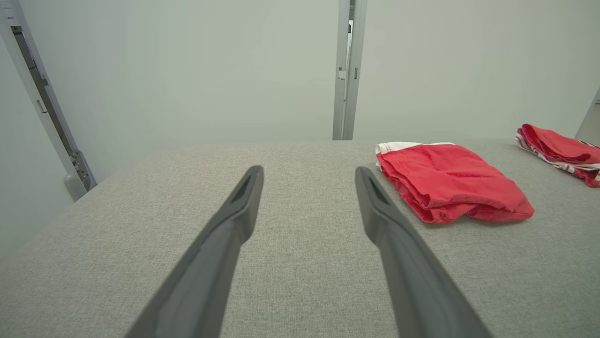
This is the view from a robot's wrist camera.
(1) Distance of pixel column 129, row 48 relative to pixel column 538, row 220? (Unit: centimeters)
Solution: About 105.3 centimeters.
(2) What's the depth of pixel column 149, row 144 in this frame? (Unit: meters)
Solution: Close to 0.863 meters.
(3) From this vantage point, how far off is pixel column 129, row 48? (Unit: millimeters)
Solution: Roughly 706 millimeters from the viewpoint.
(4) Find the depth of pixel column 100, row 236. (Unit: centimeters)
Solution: 28.0 centimeters.
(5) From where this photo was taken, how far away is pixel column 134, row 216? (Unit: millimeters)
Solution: It's roughly 310 millimeters from the lens.
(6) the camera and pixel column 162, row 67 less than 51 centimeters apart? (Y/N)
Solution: N
